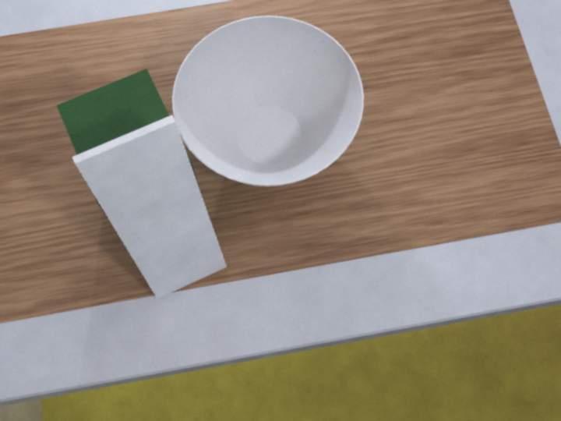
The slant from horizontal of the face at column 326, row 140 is 53°.
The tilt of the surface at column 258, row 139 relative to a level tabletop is 0°.
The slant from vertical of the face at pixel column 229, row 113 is 41°.
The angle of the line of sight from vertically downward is 20°.
